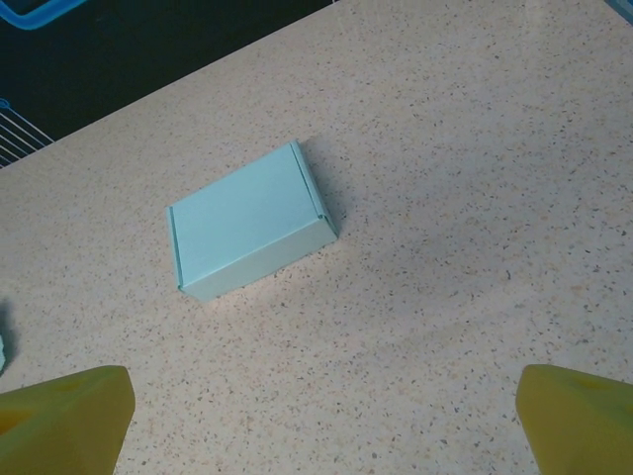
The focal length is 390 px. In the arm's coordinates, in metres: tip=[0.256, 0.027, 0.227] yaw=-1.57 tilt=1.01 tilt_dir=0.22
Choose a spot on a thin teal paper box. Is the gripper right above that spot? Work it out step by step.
Thin teal paper box: at (260, 218)
Spot straight below the gripper: (426, 433)
Error right in the picture ≈ -0.119 m
Error up in the picture ≈ 0.179 m
Picture right, in the arm's axes = (cos(yaw), sin(yaw)) = (cos(-1.57), sin(-1.57)) = (0.001, -1.000)
Picture up, in the arm's axes = (-sin(yaw), cos(yaw)) = (1.000, 0.001)
Move = error right × picture right + error up × picture up = -0.119 × (0.001, -1.000) + 0.179 × (1.000, 0.001) = (0.179, 0.119) m
Target = tip + move = (0.256, 0.027) + (0.179, 0.119) = (0.435, 0.146) m
Length of the move = √(0.179² + 0.119²) = 0.215 m
Lined up (within 0.02 m)? 0.215 ≥ 0.02, so no
